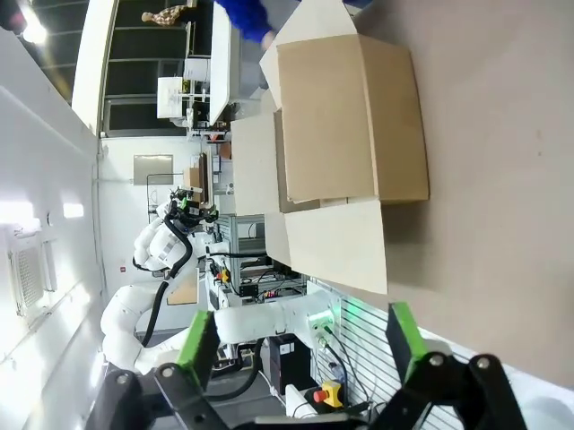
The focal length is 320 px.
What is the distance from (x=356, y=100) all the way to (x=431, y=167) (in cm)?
14.8

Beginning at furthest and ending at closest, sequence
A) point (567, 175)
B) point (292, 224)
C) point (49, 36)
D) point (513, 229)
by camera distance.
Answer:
point (49, 36)
point (292, 224)
point (513, 229)
point (567, 175)

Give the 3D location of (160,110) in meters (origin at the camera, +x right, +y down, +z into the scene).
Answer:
(-2.096, -1.833, 4.832)

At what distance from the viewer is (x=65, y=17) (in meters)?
3.935

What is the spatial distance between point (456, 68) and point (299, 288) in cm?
230.3

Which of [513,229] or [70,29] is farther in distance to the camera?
[70,29]

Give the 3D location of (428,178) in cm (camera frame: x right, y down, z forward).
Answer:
(20.9, -6.5, 45.1)

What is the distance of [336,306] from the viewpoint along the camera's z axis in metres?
0.964

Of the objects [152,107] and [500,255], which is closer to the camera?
[500,255]

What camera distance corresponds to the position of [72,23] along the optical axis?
4.030 metres

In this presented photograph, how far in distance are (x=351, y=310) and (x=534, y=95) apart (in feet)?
2.470

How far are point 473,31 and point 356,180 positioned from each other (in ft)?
0.895

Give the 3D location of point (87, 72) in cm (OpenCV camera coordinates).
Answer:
(-342.7, -257.0, 438.1)

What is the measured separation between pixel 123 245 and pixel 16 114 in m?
3.458

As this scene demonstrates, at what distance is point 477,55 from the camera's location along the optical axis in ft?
1.099

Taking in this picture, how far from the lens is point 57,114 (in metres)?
2.914

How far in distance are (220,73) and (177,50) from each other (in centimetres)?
456.7

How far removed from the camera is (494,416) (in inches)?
2.62

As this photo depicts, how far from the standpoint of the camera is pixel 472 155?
0.372 m

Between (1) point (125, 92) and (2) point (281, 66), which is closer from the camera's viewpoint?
(2) point (281, 66)

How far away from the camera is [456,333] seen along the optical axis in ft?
1.328

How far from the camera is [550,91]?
0.822 feet

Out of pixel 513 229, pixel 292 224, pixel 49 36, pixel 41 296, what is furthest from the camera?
pixel 49 36
